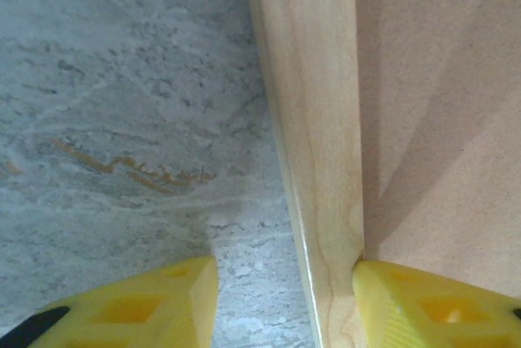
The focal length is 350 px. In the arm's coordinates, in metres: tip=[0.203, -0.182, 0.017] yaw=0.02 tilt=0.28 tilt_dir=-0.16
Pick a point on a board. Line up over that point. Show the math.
Board: at (456, 92)
Going straight down, the gripper lands at: (282, 255)
Offset right in the picture: about 0.044 m
Offset up in the picture: about 0.045 m
Picture right, in the arm's axes = (cos(yaw), sin(yaw)) = (cos(0.02), sin(0.02)) = (1.000, 0.020)
Picture up, in the arm's axes = (-sin(yaw), cos(yaw)) = (-0.020, 1.000)
Move = offset right * picture right + offset up * picture up = 0.044 * (1.000, 0.020) + 0.045 * (-0.020, 1.000) = (0.043, 0.046) m
Goal = tip + move = (0.203, -0.182) + (0.043, 0.046) = (0.246, -0.136) m
Length of the move = sqrt(0.043^2 + 0.046^2) = 0.063 m
Lined up before moving (within 0.02 m)? 0.063 >= 0.02, so no
